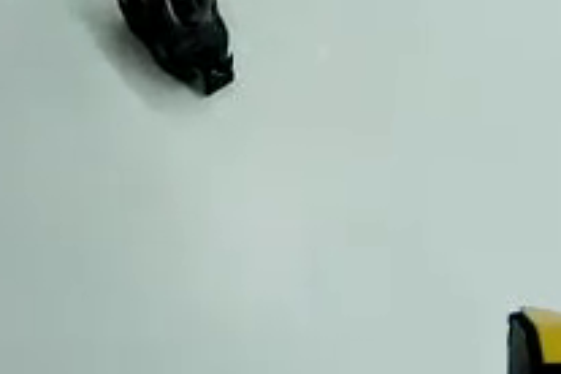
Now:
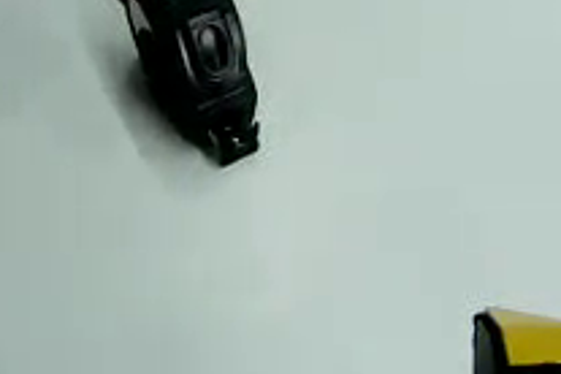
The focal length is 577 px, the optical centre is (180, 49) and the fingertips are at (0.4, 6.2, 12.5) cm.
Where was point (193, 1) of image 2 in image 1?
out of view
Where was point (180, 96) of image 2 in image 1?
[165, 40]
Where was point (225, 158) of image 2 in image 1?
[208, 88]
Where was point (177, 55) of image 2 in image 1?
[162, 5]
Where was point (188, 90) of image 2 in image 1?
[172, 33]
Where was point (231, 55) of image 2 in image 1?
[205, 1]
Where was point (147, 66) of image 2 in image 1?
[133, 25]
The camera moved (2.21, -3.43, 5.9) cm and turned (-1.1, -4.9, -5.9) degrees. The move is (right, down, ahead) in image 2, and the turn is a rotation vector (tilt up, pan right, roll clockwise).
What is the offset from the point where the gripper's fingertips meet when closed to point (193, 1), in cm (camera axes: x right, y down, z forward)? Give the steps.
Same point in image 1: out of view, so can't triangulate
Depth ≈ 28.1 cm
Right of the camera = (x − centre x) × depth / focal length = (193 − 180) × 28.1 / 577 = 0.6 cm
Down from the camera = (y − centre y) × depth / focal length = (1 − 49) × 28.1 / 577 = -2.3 cm
Offset = (right, down, depth) − fingertips = (0.6, -2.3, 28.1) − (0.4, 6.2, 12.5) = (0.2, -8.5, 15.6) cm
Would the fingertips close on that exact spot? no
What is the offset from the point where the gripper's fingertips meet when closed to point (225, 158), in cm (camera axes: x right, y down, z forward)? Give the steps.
Same point in image 1: (208, 88)
Lens distortion: small
With the camera's turn undone = (208, 88) rotated by (1.1, 4.9, 5.9) degrees = (254, 82)
Disparity in y = 82 − 158 = -76 px
Pixels from centre = 82 − 49 = 33 px
Depth = (focal length × move down − pixels from centre × move ahead) / disparity = (577 × (-3.43) − 33 × 5.9) / (-76) = (-1979.11 − 194.7) / (-76) = -2173.81 / (-76) = 28.6 cm
Right of the camera = (x − centre x) × depth / focal length = (225 − 180) × 28.6 / 577 = 2.2 cm
Down from the camera = (y − centre y) × depth / focal length = (158 − 49) × 28.6 / 577 = 5.4 cm
Offset = (right, down, depth) − fingertips = (2.2, 5.4, 28.6) − (0.4, 6.2, 12.5) = (1.8, -0.8, 16.1) cm
Would the fingertips close on that exact spot? no
